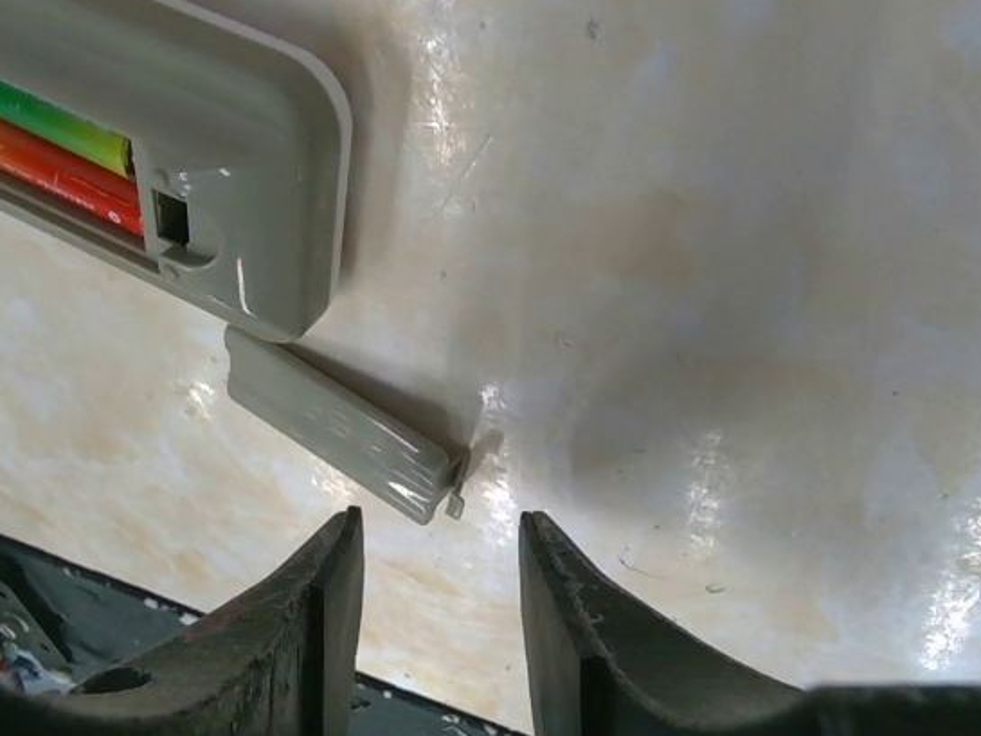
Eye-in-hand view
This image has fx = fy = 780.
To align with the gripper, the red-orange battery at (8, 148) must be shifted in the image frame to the right.
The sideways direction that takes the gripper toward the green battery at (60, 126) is left.
